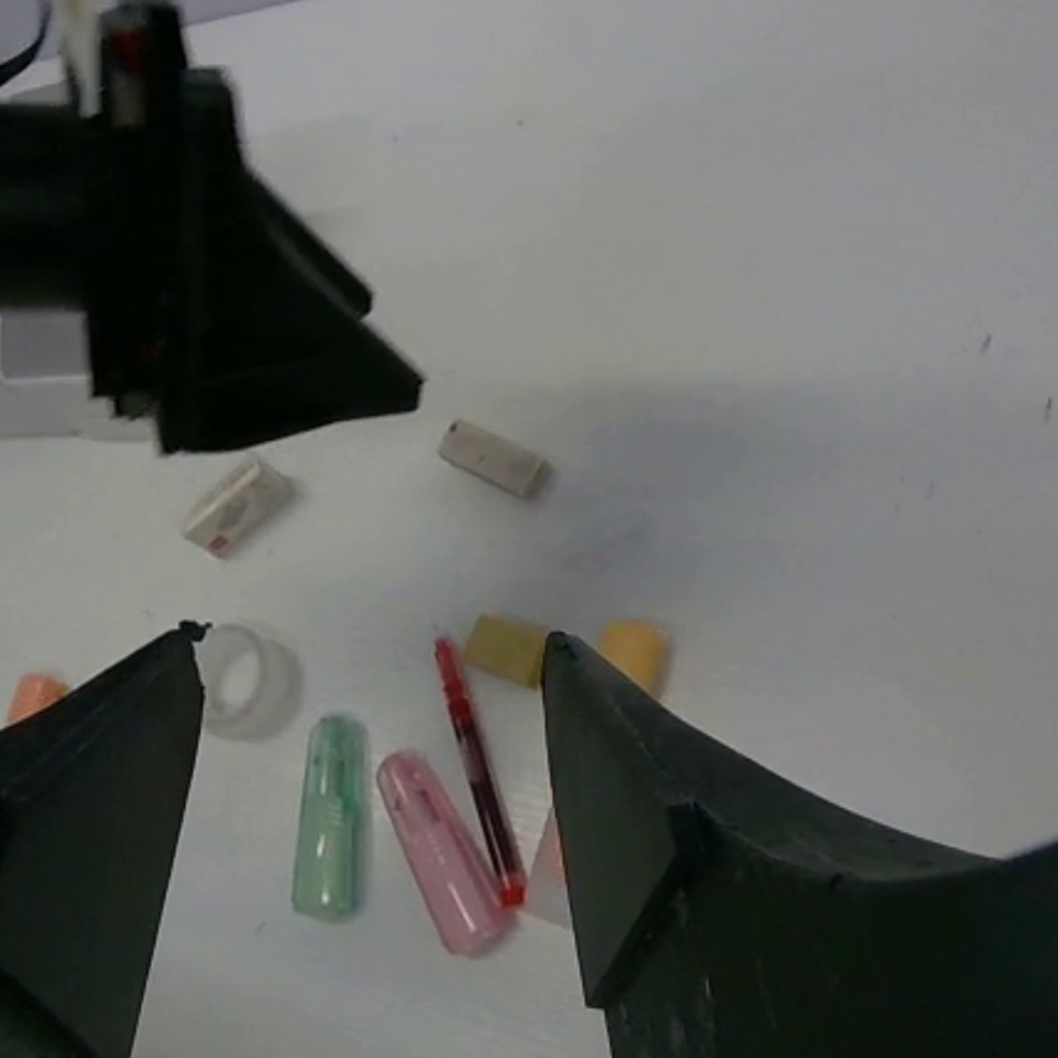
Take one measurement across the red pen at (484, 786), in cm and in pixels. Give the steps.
True span ≈ 11.5 cm
Endpoints: (443, 637), (518, 906)
Apparent span = √((518 - 443)² + (906 - 637)²) = 279 px
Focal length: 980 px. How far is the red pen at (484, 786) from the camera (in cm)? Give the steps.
Distance from the camera = focal length × true span / apparent span = 980 × 11.5 / 279 = 40.4 cm
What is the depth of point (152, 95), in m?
0.220
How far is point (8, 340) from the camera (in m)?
0.537
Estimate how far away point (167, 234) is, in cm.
23.8
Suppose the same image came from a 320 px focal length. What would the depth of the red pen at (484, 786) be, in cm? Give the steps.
Distance from the camera = focal length × true span / apparent span = 320 × 11.5 / 279 = 13.2 cm
